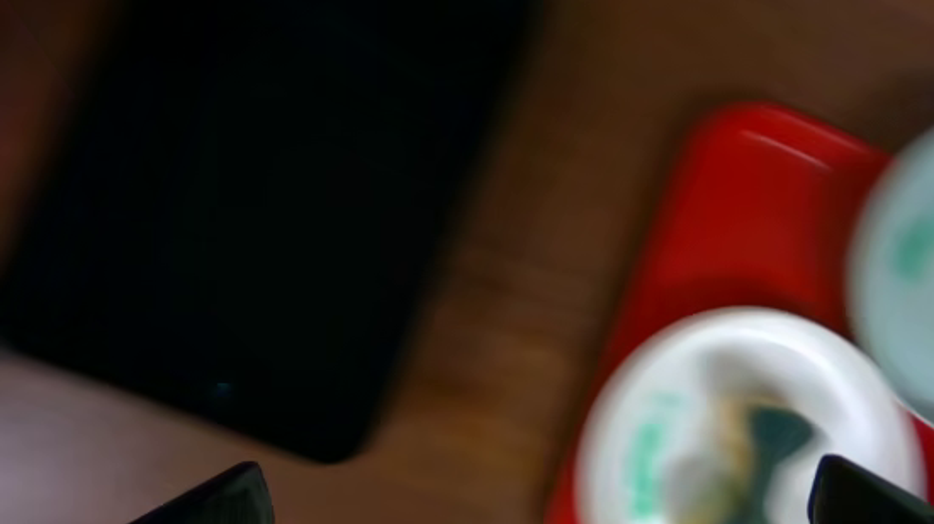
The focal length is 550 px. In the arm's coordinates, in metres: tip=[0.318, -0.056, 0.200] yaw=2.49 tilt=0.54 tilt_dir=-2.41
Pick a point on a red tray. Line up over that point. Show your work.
Red tray: pixel (775, 175)
Where the gripper would land: (498, 384)
Offset right in the picture ≈ 0.164 m
Offset up in the picture ≈ 0.124 m
Picture right, in the arm's axes = (cos(yaw), sin(yaw)) = (cos(2.49), sin(2.49)) = (-0.795, 0.606)
Picture up, in the arm's axes = (-sin(yaw), cos(yaw)) = (-0.606, -0.795)
Move = offset right × picture right + offset up × picture up = 0.164 × (-0.795, 0.606) + 0.124 × (-0.606, -0.795) = (-0.206, 0.001) m
Goal = tip + move = (0.318, -0.056) + (-0.206, 0.001) = (0.112, -0.055) m
Length of the move = √((-0.206)² + 0.001²) = 0.206 m
Lined up before moving (within 0.02 m)? 0.206 ≥ 0.02, so no
